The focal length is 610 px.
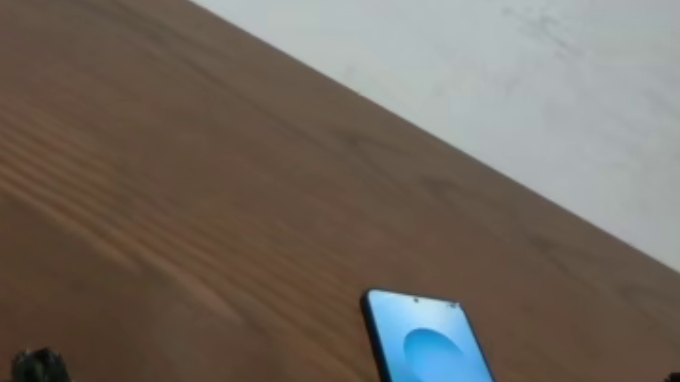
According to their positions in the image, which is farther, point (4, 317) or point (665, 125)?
point (665, 125)

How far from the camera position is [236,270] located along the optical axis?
0.35 meters

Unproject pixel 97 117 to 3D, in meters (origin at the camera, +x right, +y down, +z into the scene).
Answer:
(-0.156, -0.047, 0.400)

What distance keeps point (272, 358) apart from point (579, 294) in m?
0.31

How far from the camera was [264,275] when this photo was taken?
356 millimetres

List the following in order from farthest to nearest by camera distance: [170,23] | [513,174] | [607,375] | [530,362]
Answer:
[513,174] > [170,23] > [607,375] > [530,362]

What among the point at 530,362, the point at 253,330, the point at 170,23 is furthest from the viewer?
the point at 170,23

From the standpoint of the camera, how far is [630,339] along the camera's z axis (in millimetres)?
490

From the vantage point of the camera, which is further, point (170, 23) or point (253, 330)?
point (170, 23)

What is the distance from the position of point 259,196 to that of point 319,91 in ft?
0.65

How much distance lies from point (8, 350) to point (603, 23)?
20.45 inches

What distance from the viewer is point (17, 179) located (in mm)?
328

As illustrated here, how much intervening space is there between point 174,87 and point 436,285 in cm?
24.6

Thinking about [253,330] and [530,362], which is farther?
[530,362]

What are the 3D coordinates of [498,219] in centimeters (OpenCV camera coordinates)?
(14.3, 2.6, 54.7)

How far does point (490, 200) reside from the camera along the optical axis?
1.867 ft

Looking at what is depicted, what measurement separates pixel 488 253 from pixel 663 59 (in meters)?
0.25

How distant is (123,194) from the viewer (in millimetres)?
355

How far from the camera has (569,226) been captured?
607 millimetres

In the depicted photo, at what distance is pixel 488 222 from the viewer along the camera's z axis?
0.53 metres

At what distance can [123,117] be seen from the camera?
1.353 ft

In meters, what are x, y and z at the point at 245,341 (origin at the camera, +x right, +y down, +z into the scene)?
(-0.047, 0.077, 0.313)

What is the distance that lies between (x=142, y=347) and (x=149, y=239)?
72mm
